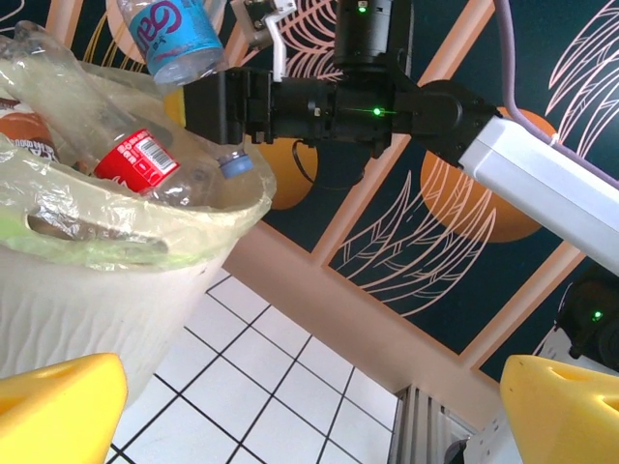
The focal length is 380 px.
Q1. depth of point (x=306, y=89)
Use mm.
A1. About 339 mm

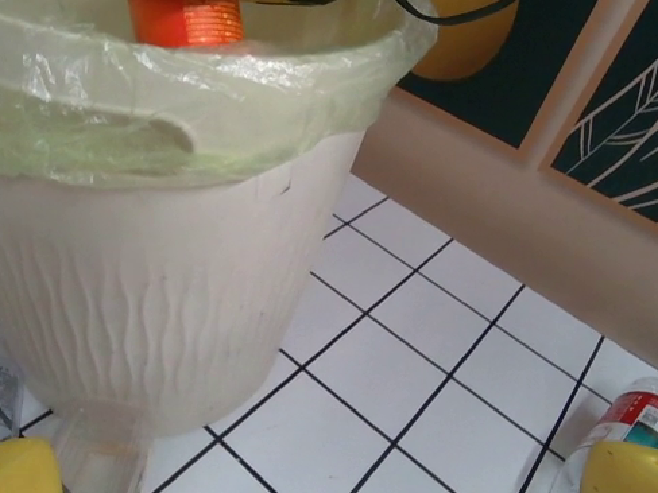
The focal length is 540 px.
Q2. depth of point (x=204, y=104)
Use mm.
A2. About 192 mm

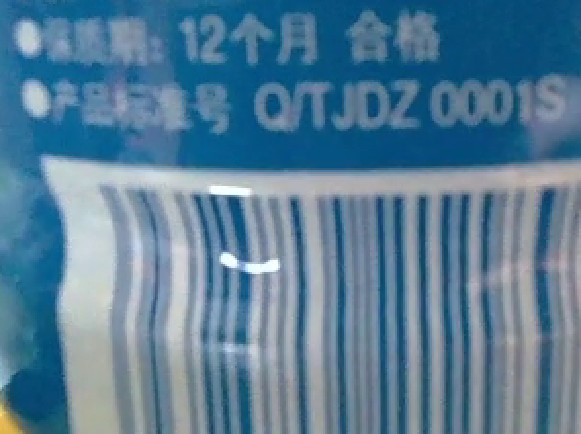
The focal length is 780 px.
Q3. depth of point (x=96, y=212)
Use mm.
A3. About 62 mm

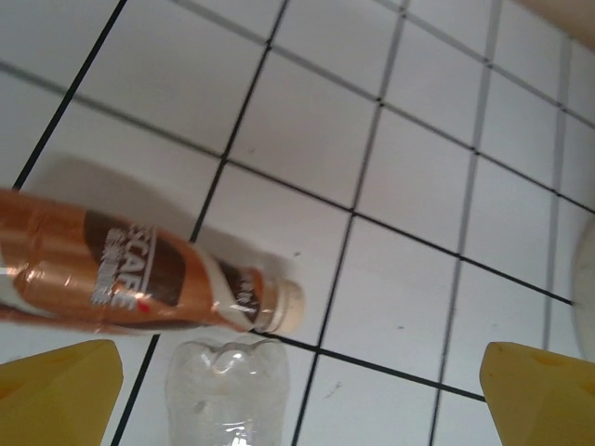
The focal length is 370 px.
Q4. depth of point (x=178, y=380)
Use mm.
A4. About 209 mm

